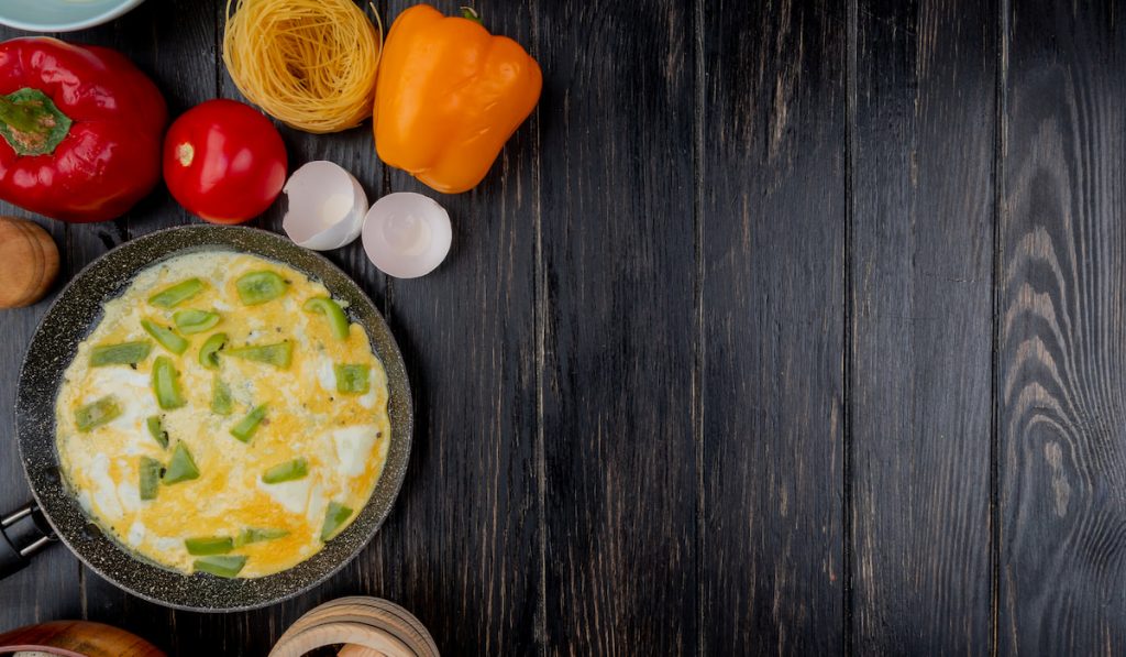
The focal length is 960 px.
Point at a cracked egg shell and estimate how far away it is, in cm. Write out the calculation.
Position in the image: (323, 206)
Endpoints: (323, 160), (324, 250)
Size in the image = √((324 − 323)² + (250 − 160)²) = 90 px
Physical size ≈ 4.7 cm
Depth = focal length × physical size ÷ size in the image = 960 × 4.7 ÷ 90 = 50.1 cm
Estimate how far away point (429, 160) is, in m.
0.479
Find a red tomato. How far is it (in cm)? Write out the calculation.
Position in the image: (224, 161)
Endpoints: (179, 118), (269, 205)
Size in the image = √((269 − 179)² + (205 − 118)²) = 125 px
Physical size ≈ 6.2 cm
Depth = focal length × physical size ÷ size in the image = 960 × 6.2 ÷ 125 = 47.6 cm
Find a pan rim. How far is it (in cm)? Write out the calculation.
Position in the image: (191, 579)
Endpoints: (40, 319), (394, 505)
Size in the image = √((394 − 40)² + (505 − 319)²) = 400 px
Physical size ≈ 20.4 cm
Depth = focal length × physical size ÷ size in the image = 960 × 20.4 ÷ 400 = 49.0 cm
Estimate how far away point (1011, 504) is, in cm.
53.1
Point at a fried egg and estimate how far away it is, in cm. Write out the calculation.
Position in the image: (216, 416)
Endpoints: (59, 393), (388, 442)
Size in the image = √((388 − 59)² + (442 − 393)²) = 333 px
Physical size ≈ 17.0 cm
Depth = focal length × physical size ÷ size in the image = 960 × 17.0 ÷ 333 = 49.0 cm
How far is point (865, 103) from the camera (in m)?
0.521
